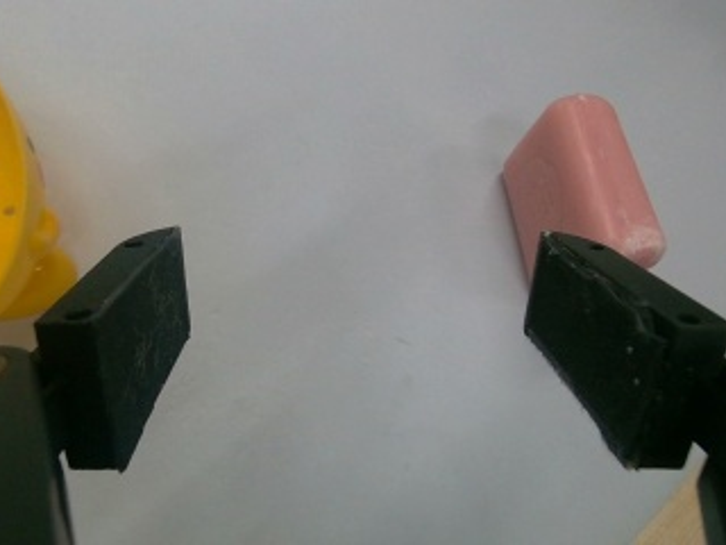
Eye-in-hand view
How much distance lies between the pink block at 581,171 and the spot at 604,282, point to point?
Around 12.1 cm
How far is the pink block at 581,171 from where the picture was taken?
Around 19.4 cm
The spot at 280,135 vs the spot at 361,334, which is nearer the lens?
The spot at 361,334
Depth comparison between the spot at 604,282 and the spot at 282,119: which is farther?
The spot at 282,119
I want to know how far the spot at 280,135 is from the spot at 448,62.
Around 10.9 cm
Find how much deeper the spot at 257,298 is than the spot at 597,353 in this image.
Around 11.2 cm
